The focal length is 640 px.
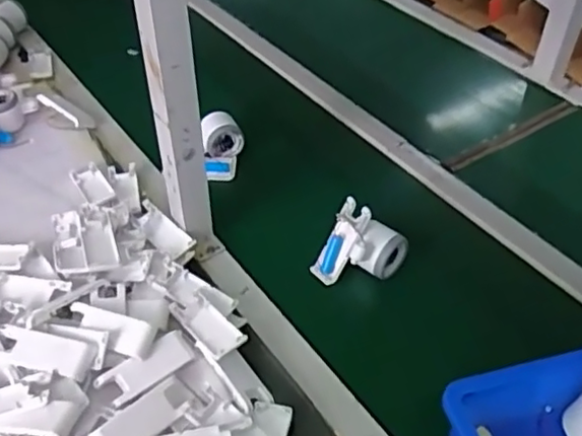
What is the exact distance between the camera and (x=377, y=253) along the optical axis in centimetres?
75.8

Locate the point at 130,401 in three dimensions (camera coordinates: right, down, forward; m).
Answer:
(-0.158, 0.180, 0.621)

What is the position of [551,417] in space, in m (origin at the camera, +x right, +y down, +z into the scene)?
(0.257, 0.198, 0.647)

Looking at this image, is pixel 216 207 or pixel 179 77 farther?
pixel 216 207

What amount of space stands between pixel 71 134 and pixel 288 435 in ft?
1.92

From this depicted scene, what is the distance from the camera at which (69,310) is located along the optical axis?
693 millimetres

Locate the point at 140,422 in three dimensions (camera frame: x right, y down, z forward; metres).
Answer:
(-0.144, 0.195, 0.605)

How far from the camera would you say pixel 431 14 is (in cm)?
127.6

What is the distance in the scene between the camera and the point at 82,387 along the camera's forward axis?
0.63 metres

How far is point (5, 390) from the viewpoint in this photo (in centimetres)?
61.4

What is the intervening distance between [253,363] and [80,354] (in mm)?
175

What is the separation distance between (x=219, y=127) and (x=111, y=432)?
0.47 m

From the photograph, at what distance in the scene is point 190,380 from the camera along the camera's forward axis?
658mm

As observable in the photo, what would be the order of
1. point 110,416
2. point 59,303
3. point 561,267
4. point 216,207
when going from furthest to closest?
point 216,207 → point 561,267 → point 59,303 → point 110,416

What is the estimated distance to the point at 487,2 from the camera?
4.104 ft

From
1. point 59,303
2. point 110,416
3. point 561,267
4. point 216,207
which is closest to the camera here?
point 110,416

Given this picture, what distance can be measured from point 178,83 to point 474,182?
478 millimetres

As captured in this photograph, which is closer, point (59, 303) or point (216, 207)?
point (59, 303)

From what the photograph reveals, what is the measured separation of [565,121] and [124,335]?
2.473 ft

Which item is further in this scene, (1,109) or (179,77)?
(1,109)

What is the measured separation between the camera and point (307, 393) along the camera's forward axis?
665mm

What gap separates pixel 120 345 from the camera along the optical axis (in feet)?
2.13
